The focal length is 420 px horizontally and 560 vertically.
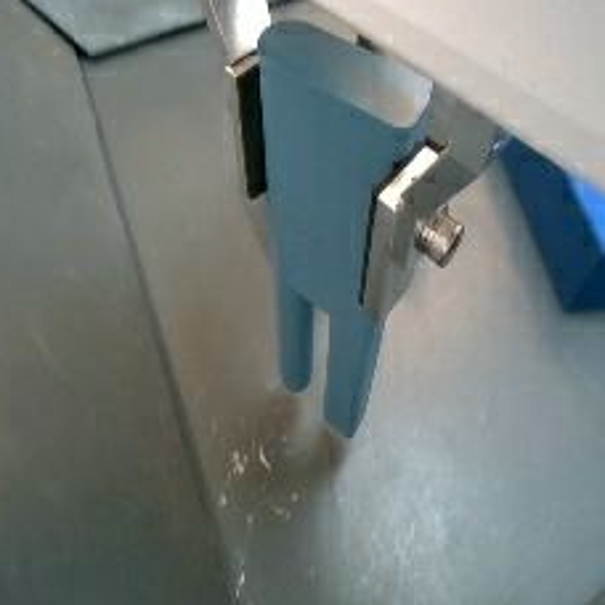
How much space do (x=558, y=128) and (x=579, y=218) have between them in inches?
10.08

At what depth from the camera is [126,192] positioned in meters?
0.345

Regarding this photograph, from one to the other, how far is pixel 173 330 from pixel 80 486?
0.370 ft

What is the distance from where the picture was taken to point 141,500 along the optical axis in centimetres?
20.2

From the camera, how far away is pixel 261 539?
228 millimetres

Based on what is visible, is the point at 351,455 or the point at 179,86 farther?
the point at 179,86

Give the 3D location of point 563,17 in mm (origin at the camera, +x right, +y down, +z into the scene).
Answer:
(40, -33, 63)

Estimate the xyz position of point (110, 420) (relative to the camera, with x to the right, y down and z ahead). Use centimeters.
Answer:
(-10.1, 4.6, 21.4)

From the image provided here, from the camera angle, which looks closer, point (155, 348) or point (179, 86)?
point (155, 348)

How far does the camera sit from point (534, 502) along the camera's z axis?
23.8 centimetres

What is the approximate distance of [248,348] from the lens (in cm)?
28.1

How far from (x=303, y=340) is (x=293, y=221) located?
0.062 metres

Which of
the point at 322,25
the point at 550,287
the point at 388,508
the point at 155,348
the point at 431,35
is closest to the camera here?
the point at 431,35

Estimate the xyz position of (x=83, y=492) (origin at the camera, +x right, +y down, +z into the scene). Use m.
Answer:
(-0.099, 0.065, 0.185)

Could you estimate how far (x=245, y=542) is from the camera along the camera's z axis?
0.227m

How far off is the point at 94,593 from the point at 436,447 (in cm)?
19.0

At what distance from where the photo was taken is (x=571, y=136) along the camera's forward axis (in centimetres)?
6.7

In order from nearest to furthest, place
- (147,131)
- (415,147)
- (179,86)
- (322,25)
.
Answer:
1. (415,147)
2. (147,131)
3. (179,86)
4. (322,25)

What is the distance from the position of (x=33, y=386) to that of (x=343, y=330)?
151mm

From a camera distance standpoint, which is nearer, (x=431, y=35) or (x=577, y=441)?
(x=431, y=35)

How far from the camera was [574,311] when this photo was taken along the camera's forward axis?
0.969ft

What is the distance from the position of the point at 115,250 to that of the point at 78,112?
0.438 feet

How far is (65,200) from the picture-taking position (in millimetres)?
286
